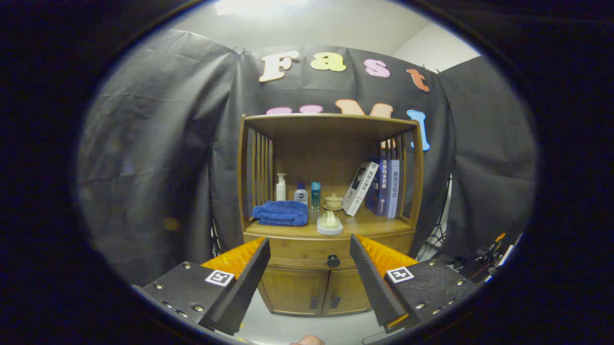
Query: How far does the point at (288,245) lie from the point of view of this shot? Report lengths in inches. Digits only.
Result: 15.9
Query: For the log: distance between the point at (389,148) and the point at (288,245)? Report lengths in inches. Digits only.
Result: 25.5
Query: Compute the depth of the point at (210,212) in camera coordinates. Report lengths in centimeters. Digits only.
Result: 71.4
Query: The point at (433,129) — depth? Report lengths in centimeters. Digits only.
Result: 78.8
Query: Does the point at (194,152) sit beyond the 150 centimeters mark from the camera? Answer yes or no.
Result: No.
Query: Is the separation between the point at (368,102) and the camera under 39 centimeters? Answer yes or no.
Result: No.
